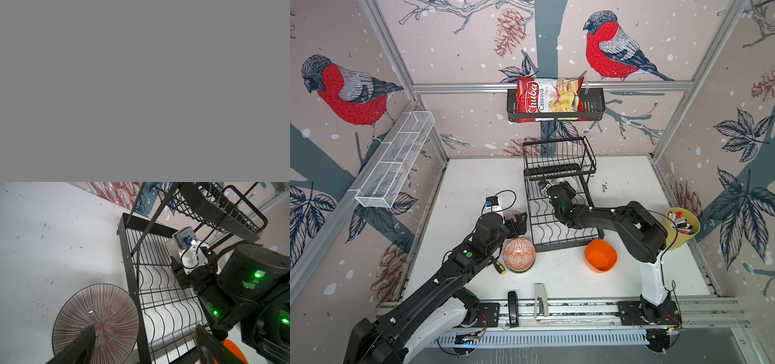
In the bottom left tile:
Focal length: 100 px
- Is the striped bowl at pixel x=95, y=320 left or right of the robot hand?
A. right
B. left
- B. left
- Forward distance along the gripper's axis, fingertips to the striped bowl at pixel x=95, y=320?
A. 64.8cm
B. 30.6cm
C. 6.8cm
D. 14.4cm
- C. 6.8cm
